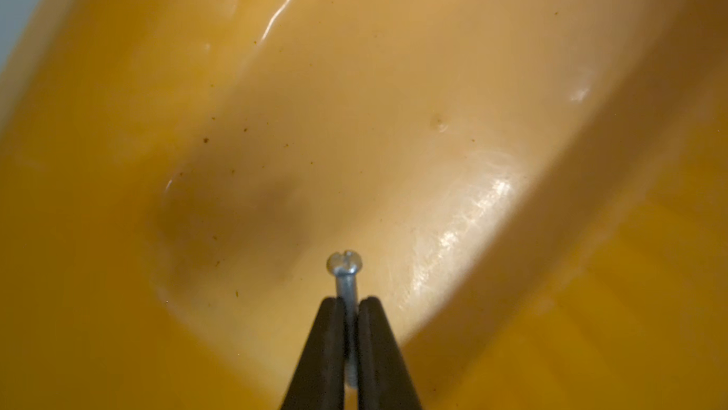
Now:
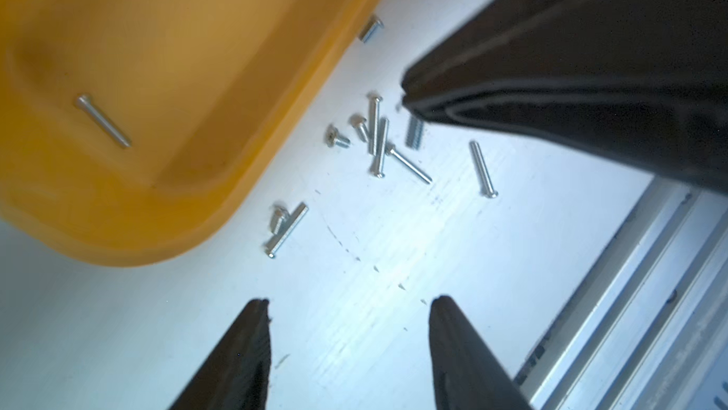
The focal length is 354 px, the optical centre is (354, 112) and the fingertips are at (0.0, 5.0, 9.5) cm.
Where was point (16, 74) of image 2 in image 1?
[151, 267]
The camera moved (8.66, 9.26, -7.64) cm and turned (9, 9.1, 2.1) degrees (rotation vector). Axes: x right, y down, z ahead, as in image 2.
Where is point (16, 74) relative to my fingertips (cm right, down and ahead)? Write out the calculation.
In image 1: (151, 267)
Lens distortion: small
With the camera's turn undone = (151, 267) rotated by (-9, -9.1, -2.1) degrees = (51, 374)
Shift in y = 374 - 74 = 300 px
Pixels from centre = 374 - 112 = 262 px
Depth = (focal length * move down - pixels from centre * move ahead) / shift = (354 * 9.26 - 262 * (-7.64)) / 300 = (3278.04 - (-2001.68)) / 300 = 5279.72 / 300 = 17.6 cm
Right of the camera = (x - centre x) * depth / focal length = (16 - 354) * 17.6 / 354 = -16.8 cm
Down from the camera = (y - centre y) * depth / focal length = (74 - 112) * 17.6 / 354 = -1.9 cm
From the fingertips = (right, down, depth) - fingertips = (-16.8, -1.9, 17.6) - (0.0, 5.0, 9.5) = (-16.8, -6.9, 8.1) cm
If I closed now, would that point be between the fingertips? no
